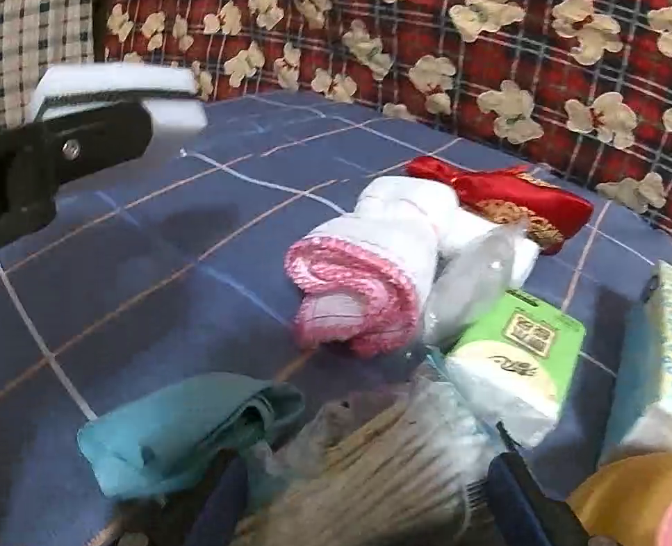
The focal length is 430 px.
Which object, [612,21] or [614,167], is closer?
[612,21]

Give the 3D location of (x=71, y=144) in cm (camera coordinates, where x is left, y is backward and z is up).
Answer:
(6.4, -8.7, 3.4)

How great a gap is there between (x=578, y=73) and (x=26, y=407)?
19.23 inches

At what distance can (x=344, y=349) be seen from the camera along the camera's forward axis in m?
0.182

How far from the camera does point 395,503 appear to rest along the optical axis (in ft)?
0.344

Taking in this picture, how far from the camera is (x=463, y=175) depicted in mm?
251

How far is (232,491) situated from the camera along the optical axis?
3.68 inches

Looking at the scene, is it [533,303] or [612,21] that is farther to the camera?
[612,21]

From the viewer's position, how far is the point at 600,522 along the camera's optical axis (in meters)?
0.083

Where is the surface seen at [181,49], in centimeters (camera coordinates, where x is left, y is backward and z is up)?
(27.8, -66.0, 41.2)

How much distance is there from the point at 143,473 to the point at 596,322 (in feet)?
0.807

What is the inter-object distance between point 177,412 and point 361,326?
0.248ft

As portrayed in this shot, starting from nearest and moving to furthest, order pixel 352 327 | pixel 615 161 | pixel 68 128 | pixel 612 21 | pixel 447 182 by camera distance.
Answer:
pixel 68 128, pixel 352 327, pixel 447 182, pixel 612 21, pixel 615 161

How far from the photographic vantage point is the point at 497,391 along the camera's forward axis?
0.142 metres

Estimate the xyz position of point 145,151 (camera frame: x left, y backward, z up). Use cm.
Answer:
(5.9, -12.0, 4.0)

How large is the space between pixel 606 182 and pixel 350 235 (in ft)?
1.185

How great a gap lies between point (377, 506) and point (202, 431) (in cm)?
5.4

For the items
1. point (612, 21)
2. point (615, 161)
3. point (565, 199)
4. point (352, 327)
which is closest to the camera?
point (352, 327)

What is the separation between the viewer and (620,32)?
29.1 centimetres

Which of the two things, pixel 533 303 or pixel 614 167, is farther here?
pixel 614 167

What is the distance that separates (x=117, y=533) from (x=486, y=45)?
0.482 metres

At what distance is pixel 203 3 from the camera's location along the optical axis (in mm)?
600

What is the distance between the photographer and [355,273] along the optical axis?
163 mm
